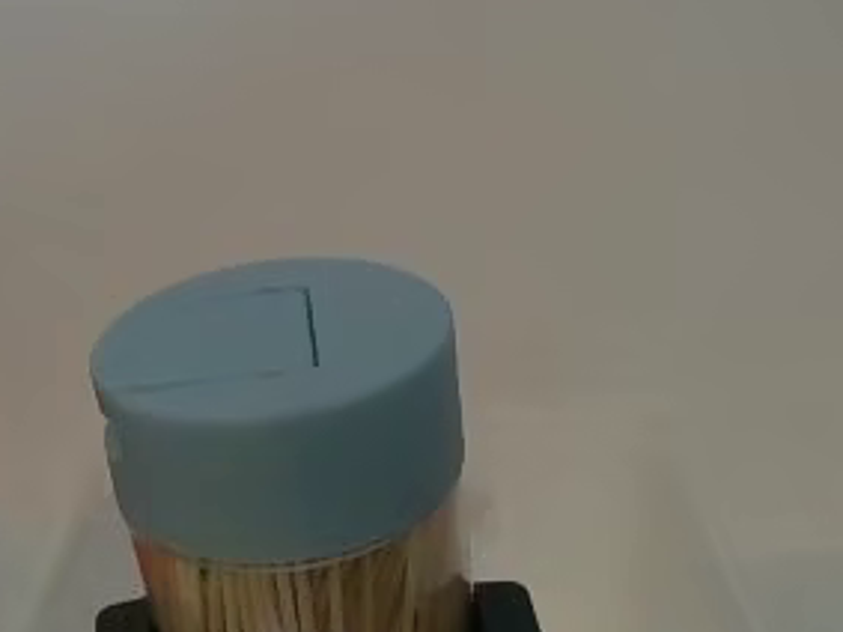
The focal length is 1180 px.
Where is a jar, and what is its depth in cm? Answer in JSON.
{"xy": [278, 397], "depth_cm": 13.0}
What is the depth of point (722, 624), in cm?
45.3
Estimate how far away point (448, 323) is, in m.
0.143
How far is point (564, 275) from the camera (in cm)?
48.7
